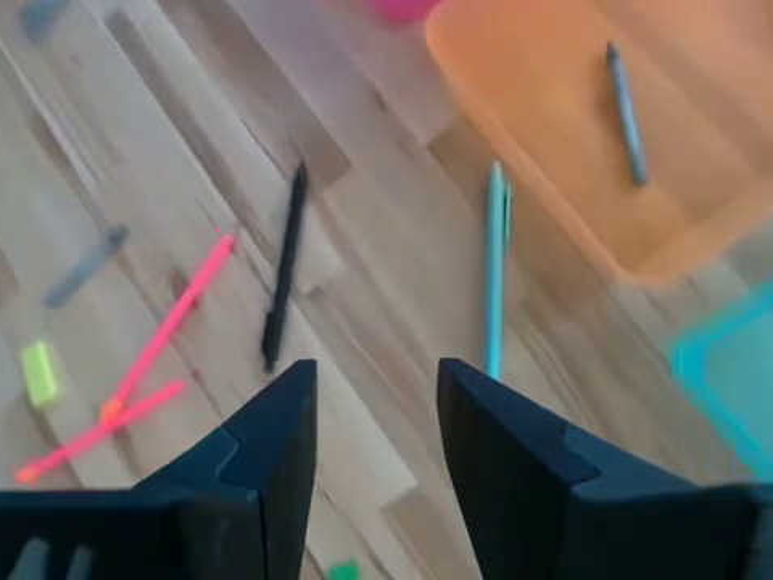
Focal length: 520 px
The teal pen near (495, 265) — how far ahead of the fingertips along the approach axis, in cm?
21.8 centimetres.
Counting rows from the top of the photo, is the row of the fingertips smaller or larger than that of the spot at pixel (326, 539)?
Smaller.
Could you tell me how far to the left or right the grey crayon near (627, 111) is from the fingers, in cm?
Right: 16.2 centimetres.
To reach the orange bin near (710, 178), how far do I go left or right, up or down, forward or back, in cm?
Right: 20.8 centimetres, up: 1.2 centimetres, forward: 21.0 centimetres.
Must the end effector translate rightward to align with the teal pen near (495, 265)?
Yes.
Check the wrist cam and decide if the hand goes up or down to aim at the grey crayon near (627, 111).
Up.
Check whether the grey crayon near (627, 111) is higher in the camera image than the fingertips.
Yes.
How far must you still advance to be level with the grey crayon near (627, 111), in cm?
22.9 centimetres.
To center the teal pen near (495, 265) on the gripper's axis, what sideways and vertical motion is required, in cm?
Right: 9.0 centimetres, down: 4.4 centimetres.
